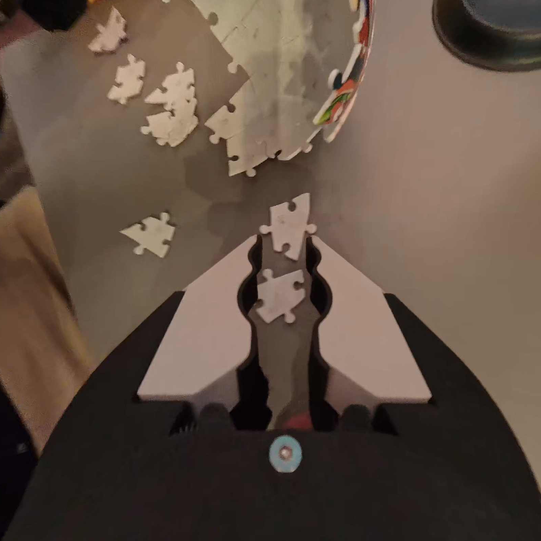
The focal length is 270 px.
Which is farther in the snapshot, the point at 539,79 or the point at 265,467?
the point at 539,79

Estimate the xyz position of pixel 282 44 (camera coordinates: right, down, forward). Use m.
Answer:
(0.008, -0.130, 0.155)

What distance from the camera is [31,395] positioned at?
0.233 m

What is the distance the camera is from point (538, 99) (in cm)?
13.0

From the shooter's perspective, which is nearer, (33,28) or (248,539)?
(248,539)

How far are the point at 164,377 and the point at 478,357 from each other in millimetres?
143

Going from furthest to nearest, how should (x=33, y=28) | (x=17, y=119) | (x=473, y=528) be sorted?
(x=17, y=119), (x=33, y=28), (x=473, y=528)

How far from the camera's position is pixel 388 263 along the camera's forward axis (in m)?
0.148

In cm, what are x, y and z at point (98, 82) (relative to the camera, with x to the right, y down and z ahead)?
(-14.6, -16.2, 24.1)

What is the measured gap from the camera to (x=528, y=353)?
12.3 centimetres

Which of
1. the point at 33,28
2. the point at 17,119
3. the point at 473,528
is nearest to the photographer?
the point at 473,528

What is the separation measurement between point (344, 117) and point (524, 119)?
103 millimetres

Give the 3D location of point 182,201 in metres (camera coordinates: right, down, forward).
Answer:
(-0.062, -0.049, 0.199)

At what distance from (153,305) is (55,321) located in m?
0.121

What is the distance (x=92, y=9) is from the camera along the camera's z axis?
0.832ft

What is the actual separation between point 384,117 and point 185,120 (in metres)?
0.138

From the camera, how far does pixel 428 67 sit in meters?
0.150

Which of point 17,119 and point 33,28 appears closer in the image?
point 33,28

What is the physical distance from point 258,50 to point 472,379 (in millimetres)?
193

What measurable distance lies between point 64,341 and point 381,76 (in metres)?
0.317

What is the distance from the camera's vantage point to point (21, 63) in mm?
280

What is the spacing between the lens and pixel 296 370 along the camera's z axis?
160 millimetres

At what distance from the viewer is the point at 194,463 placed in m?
0.050
